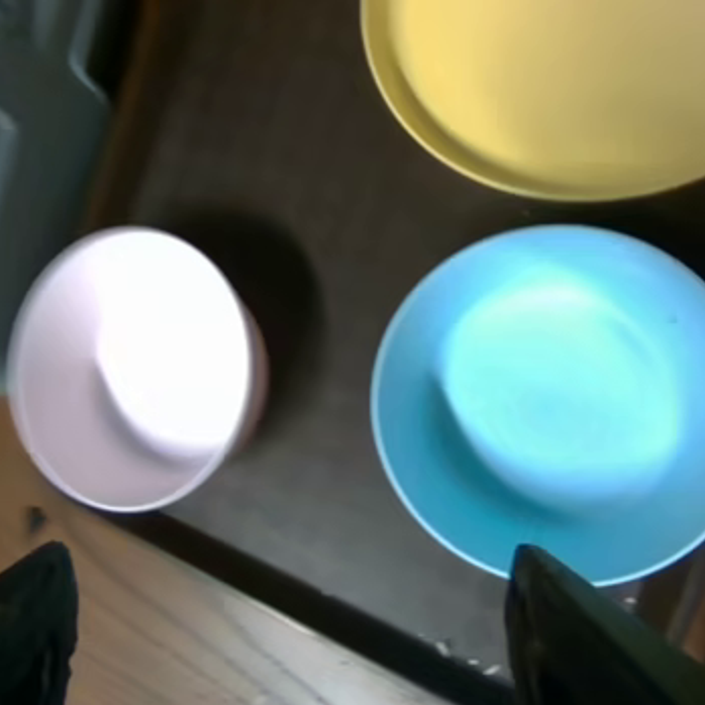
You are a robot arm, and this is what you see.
In the wrist cam view, is the yellow plate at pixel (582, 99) up or down from where the gripper points, and by how much? Answer in a sentence.
It's 5.8 cm up.

How far in front of the tool tip does the yellow plate sit along the approach axis, ignoring sideways offset? Tell me briefly.
20.9 cm along the approach axis.

You're trying to reach the yellow plate. Move left or right? Answer in a sentence.
For the yellow plate, it's right.

